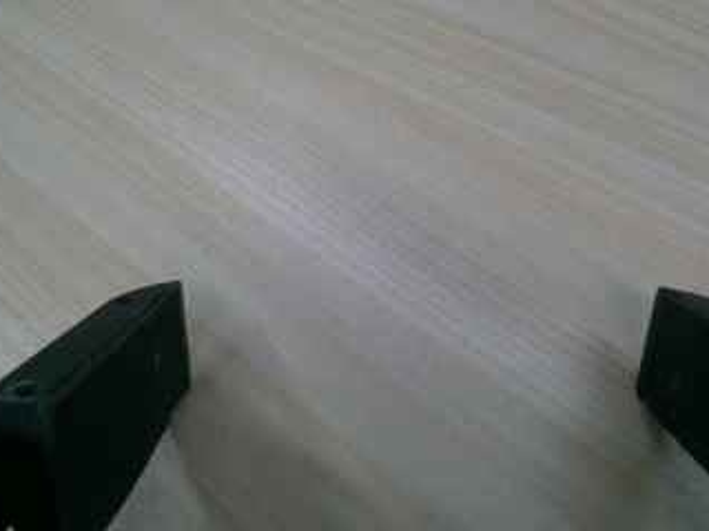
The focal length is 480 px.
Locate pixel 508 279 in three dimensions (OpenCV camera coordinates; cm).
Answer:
(3.5, 0.3, 10.8)

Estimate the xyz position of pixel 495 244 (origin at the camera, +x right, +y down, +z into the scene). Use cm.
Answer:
(3.3, -0.5, 11.2)

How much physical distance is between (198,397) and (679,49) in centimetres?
16.4

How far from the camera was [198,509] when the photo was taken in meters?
0.088

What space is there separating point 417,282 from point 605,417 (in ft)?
0.152

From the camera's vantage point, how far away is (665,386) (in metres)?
0.078

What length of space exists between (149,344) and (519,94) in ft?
0.382

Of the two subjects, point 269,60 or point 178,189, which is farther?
point 269,60

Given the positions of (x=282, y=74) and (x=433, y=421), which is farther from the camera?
(x=282, y=74)

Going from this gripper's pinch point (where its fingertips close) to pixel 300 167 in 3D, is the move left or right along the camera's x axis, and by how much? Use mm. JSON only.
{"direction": "left", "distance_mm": 25}

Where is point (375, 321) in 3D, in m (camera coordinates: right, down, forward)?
(0.005, 0.012, 0.104)

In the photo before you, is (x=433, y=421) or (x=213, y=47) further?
(x=213, y=47)

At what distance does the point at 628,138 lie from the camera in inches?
4.96

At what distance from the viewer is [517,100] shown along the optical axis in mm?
133

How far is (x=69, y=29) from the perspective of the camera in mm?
150

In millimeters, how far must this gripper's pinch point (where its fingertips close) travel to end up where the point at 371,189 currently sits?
28

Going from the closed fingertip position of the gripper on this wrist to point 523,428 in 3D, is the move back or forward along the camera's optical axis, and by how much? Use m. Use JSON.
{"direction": "back", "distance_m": 0.019}

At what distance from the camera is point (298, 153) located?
0.125 metres

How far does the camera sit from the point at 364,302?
106 millimetres

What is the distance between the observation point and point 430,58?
5.56 inches

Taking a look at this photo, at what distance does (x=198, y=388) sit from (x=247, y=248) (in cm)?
3.3

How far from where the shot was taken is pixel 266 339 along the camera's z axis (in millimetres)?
102

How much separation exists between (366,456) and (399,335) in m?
0.025

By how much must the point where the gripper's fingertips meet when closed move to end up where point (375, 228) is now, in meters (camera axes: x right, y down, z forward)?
(-0.006, -0.015, 0.002)

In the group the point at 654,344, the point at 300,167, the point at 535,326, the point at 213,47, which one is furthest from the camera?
the point at 213,47

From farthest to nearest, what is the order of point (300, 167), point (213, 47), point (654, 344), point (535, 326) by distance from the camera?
point (213, 47), point (300, 167), point (535, 326), point (654, 344)

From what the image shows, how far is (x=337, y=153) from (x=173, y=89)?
0.053 metres
